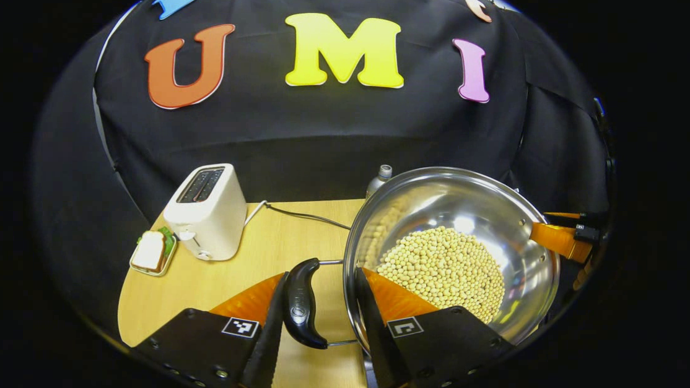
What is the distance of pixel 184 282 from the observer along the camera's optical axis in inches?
10.94

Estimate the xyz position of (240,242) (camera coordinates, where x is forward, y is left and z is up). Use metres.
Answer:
(0.405, 0.243, -0.131)

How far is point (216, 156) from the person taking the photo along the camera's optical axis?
48.9 centimetres

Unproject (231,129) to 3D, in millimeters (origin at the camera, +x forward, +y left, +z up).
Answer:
(459, 314, 206)

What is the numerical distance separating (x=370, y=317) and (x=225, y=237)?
35.2 cm

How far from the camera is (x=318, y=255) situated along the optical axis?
402 mm

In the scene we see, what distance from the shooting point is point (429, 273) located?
0.600 ft

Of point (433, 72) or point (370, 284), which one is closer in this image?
point (370, 284)

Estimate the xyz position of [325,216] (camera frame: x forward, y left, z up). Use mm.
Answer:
(499, 49, -65)

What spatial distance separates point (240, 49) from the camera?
325 mm

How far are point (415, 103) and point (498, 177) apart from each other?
51.8 cm

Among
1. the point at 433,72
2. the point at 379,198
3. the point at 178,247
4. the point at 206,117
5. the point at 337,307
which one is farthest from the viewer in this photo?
the point at 433,72

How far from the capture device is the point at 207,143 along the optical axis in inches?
17.95

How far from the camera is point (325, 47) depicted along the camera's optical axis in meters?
0.387

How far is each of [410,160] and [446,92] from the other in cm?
30.4

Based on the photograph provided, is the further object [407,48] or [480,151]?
[480,151]

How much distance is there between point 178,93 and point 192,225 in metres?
0.435

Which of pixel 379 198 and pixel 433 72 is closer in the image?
pixel 379 198

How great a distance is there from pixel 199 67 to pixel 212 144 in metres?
0.273

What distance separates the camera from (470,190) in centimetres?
21.4

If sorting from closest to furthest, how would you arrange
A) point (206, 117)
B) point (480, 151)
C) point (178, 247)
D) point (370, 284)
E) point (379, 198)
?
1. point (370, 284)
2. point (379, 198)
3. point (178, 247)
4. point (206, 117)
5. point (480, 151)

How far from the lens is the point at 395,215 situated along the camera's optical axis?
20.4cm

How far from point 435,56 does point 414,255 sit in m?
0.649
